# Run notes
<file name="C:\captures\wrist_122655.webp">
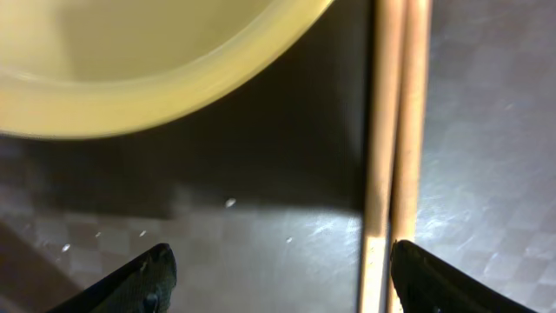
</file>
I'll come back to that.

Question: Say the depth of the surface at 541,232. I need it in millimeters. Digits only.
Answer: 112

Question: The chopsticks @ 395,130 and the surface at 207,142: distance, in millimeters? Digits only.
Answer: 67

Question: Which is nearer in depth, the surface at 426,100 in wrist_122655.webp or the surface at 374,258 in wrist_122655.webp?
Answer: surface at 426,100 in wrist_122655.webp

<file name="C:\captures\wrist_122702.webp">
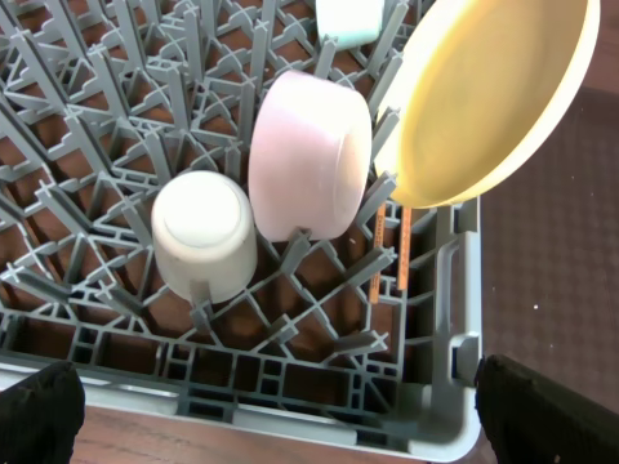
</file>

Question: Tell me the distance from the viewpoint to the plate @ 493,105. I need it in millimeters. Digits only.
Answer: 290

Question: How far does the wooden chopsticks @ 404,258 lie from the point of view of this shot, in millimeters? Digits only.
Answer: 346

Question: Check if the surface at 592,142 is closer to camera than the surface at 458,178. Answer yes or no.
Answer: No

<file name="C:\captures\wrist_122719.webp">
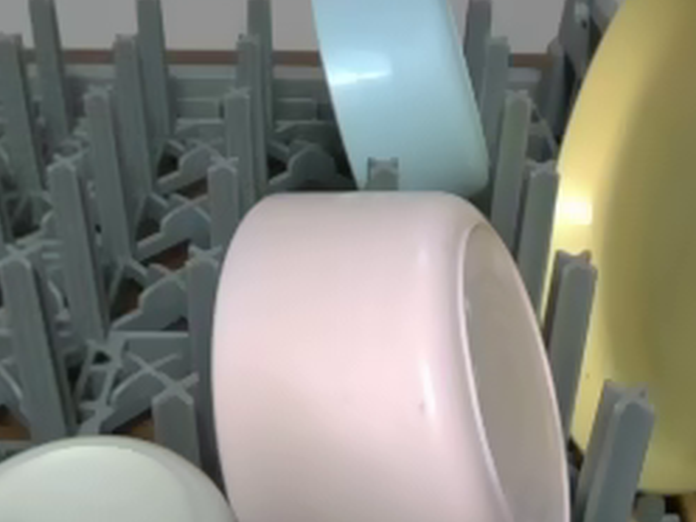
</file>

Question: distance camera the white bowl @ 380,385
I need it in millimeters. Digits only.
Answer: 178

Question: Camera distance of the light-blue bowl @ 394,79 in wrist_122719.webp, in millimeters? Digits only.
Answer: 316

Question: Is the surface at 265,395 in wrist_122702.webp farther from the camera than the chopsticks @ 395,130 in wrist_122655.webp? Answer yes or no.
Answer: Yes

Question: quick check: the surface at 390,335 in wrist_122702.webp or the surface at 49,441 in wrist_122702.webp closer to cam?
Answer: surface at 49,441 in wrist_122702.webp

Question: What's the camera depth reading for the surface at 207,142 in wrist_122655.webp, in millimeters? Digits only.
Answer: 101

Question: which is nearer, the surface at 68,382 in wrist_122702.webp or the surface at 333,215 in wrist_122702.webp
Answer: surface at 68,382 in wrist_122702.webp

